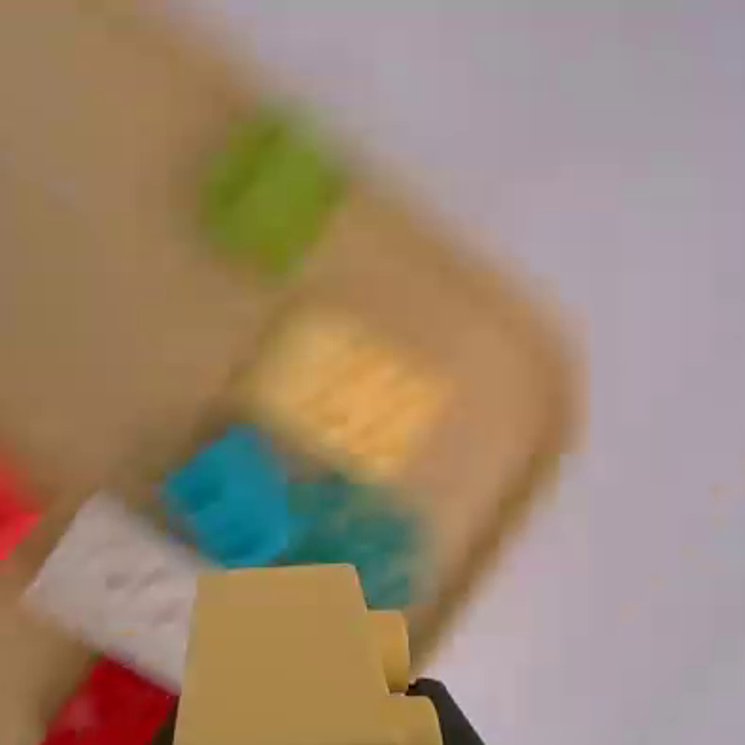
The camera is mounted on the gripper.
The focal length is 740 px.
Prompt: What's the distance from my viewpoint to the pale yellow block seen at (292, 728) in centimeters?
Response: 6.3

Prompt: What's the camera depth reading for the light green brick seen at (271, 190) in centimeters?
Response: 18.9

Prompt: Find the distance between the light green brick seen at (271, 190) and the white brick seen at (120, 589). (Unit: centimeters)
Response: 10.9

Prompt: 7 cm wide hole, the light green brick seen at (271, 190) pass or not
Response: Yes

